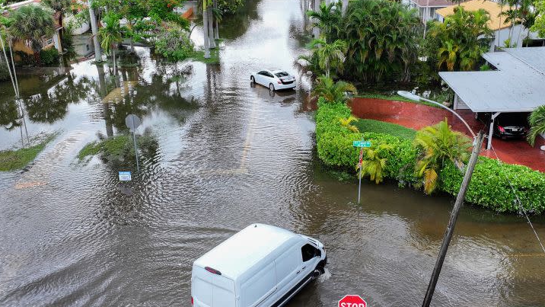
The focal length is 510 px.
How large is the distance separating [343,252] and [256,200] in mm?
4396

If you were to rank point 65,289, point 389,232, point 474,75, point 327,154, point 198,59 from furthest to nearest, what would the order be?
point 198,59 → point 474,75 → point 327,154 → point 389,232 → point 65,289

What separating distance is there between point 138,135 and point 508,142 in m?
17.6

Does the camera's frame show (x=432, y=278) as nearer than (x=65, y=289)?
Yes

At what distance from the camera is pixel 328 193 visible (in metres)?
20.0

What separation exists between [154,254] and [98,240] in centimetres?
221

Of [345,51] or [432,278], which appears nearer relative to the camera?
[432,278]

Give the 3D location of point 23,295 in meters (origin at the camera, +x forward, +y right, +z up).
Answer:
(14.02, -7.00, -4.01)

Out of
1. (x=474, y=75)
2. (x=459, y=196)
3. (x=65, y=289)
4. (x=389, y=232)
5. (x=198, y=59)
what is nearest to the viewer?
(x=459, y=196)

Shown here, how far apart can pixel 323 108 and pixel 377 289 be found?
12229mm

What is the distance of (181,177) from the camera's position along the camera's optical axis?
21.1 metres

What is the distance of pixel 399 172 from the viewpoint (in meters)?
20.1

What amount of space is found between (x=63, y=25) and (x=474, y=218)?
37.4 metres

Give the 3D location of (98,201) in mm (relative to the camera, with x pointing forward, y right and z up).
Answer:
(19257, -6659, -1836)

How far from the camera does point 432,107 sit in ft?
98.2

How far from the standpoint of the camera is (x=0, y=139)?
25438 millimetres

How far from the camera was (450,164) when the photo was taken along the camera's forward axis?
18.9 m

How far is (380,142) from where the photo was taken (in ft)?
67.5

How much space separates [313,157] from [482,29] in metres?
16.2

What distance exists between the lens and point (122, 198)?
19486 mm

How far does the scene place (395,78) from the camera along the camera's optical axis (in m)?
34.6

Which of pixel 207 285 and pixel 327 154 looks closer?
pixel 207 285

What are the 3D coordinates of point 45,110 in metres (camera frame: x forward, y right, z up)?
(29.87, -13.55, 2.59)
